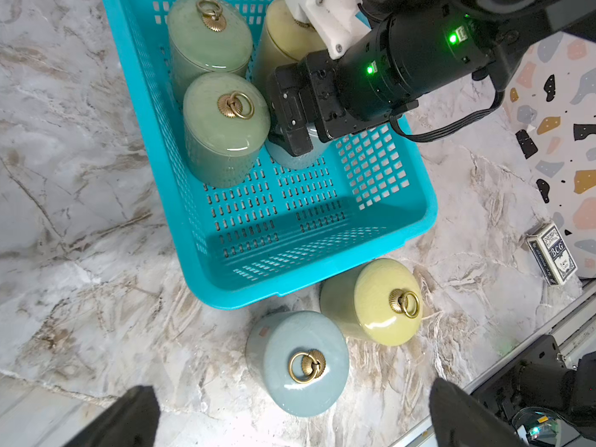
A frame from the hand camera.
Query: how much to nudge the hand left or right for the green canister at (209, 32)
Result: About 7.8cm to the left.
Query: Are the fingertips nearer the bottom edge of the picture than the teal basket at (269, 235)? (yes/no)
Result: Yes.
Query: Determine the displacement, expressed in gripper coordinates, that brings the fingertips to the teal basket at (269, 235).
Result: Move 3.0cm to the left, 6.7cm down and 24.2cm forward.
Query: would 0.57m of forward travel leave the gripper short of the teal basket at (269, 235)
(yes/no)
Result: No
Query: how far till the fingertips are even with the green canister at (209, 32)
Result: Something like 25.0cm.
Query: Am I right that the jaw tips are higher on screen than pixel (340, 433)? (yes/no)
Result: Yes.
